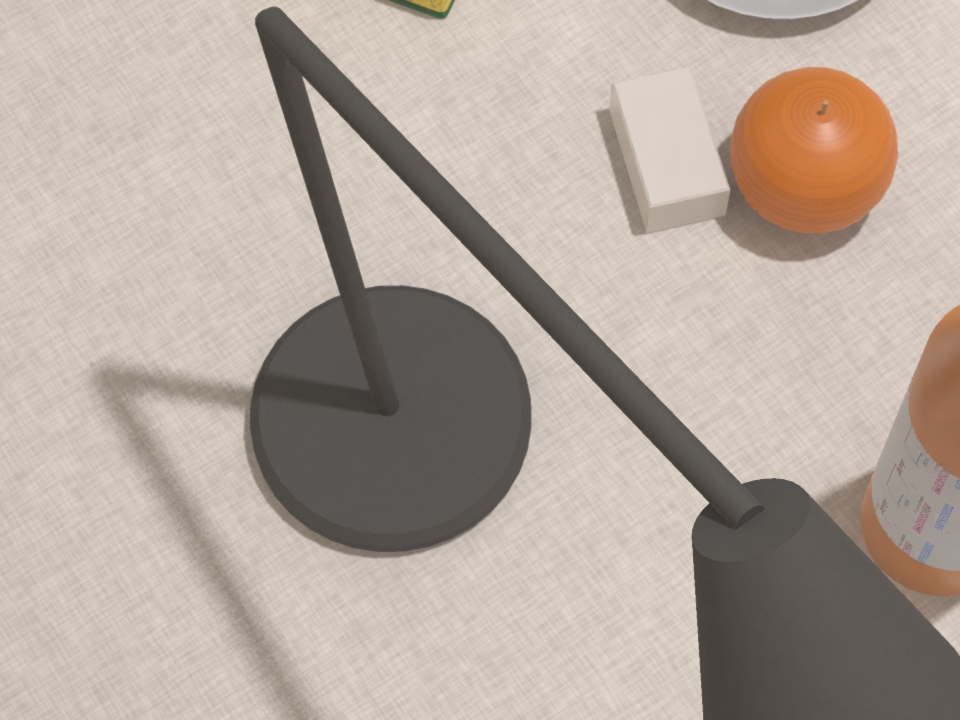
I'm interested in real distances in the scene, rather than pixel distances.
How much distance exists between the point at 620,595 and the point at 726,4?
327 mm

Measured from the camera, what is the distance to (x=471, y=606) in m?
1.143

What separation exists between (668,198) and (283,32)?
1.104 ft

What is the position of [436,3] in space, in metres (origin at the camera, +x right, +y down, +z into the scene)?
(-0.023, -0.190, 1.259)

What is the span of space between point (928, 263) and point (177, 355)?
0.387 m

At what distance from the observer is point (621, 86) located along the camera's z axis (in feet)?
4.006

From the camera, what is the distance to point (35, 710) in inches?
44.29

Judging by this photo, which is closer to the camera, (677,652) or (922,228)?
(677,652)

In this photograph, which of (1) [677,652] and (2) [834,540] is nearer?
(2) [834,540]

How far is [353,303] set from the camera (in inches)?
42.49

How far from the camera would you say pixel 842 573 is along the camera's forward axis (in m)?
0.753

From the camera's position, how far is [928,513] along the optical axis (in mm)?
1056

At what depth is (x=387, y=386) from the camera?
1.143 m

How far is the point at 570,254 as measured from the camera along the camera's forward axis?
47.94 inches

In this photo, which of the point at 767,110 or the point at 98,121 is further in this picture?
the point at 98,121

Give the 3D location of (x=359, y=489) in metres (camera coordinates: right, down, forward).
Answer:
(-0.059, 0.063, 1.149)
